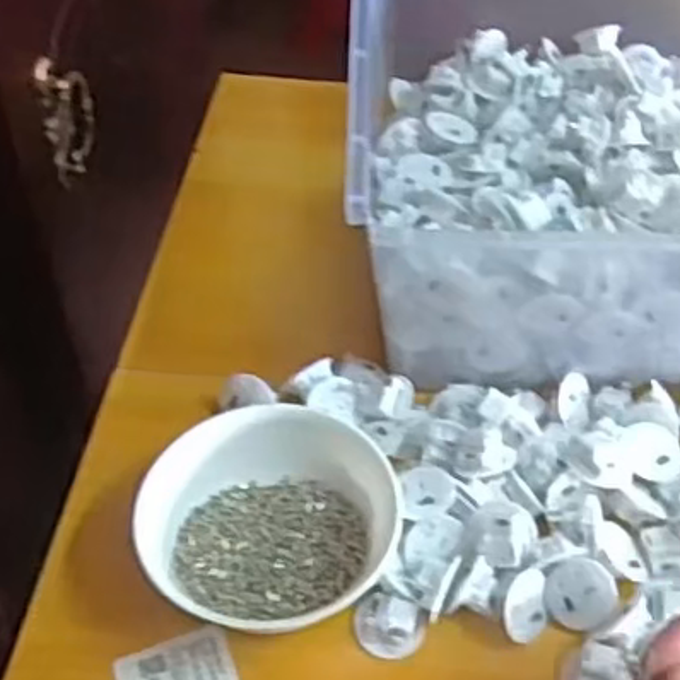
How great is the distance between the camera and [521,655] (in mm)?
472

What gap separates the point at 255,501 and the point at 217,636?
0.218 ft

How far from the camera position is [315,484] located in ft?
1.709

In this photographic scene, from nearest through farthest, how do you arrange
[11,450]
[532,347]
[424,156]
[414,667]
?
[414,667]
[532,347]
[424,156]
[11,450]

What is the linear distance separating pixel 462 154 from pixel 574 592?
0.263m

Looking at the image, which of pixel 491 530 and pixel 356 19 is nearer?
pixel 491 530

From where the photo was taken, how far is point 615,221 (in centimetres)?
51.8

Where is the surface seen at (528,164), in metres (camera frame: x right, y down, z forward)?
(0.111, -0.103, 0.574)

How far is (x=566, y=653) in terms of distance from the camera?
1.540ft

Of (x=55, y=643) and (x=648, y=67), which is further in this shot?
(x=648, y=67)

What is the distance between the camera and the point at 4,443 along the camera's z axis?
2.224 feet

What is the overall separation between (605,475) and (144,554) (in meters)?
0.223

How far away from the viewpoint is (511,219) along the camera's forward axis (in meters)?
0.512

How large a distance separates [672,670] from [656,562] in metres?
0.135

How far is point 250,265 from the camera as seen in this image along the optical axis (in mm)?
1173

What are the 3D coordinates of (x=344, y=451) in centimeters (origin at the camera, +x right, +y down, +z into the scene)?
(0.3, 5.5, 50.4)

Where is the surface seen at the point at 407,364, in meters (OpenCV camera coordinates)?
(0.038, 0.013, 0.552)

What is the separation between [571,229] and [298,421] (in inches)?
6.76

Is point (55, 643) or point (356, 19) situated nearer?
point (55, 643)

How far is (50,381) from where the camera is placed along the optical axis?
0.706 m

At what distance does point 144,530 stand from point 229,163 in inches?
28.37

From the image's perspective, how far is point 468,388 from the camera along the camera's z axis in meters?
0.544

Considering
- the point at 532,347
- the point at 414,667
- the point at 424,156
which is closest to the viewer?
the point at 414,667
